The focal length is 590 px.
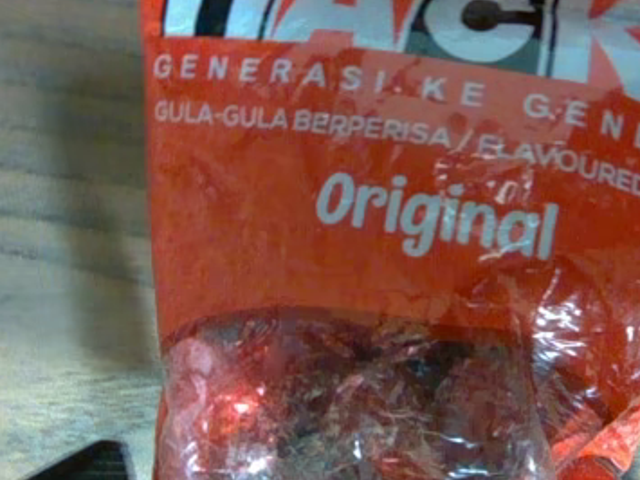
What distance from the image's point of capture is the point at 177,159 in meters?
0.080

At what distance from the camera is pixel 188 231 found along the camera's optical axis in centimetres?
7.8

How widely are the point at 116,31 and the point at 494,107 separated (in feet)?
0.209

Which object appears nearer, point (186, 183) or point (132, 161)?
point (186, 183)

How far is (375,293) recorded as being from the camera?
0.231 ft

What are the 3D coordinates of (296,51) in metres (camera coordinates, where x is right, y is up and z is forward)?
(-0.003, 0.024, 0.077)

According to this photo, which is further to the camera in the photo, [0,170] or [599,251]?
[0,170]

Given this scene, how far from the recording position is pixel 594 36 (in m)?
0.073

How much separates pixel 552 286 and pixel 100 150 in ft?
0.254

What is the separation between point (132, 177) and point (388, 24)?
0.174ft

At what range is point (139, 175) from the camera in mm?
106

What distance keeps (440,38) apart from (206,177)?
3.5 cm

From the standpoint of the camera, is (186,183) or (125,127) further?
(125,127)

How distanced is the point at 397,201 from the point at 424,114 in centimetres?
1.1

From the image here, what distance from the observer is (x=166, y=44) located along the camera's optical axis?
0.083m

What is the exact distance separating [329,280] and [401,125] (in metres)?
0.021

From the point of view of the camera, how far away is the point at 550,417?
72 mm

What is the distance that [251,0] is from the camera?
0.081 metres

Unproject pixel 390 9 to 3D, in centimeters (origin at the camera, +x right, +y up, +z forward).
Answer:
(0.9, 3.0, 7.8)

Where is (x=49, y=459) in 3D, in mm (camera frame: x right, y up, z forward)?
(-54, -44, 121)

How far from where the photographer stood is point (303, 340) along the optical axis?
0.073m
